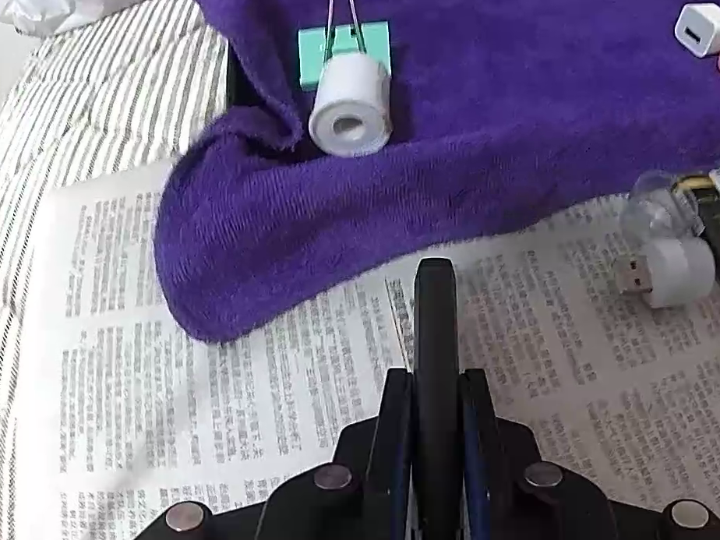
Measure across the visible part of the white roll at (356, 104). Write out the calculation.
Actual span ≈ 2.7 cm
Edges: (314, 104), (388, 104)
Apparent span = 388 − 314 = 74 px
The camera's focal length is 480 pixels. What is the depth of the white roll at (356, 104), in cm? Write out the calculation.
Distance = focal length × actual span ÷ apparent span = 480 × 2.7 ÷ 74 = 17.5 cm
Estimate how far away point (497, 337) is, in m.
0.149
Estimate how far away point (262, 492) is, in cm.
11.8
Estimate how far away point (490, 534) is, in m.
0.070
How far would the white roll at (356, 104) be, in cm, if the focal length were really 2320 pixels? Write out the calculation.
Distance = focal length × actual span ÷ apparent span = 2320 × 2.7 ÷ 74 = 84.6 cm
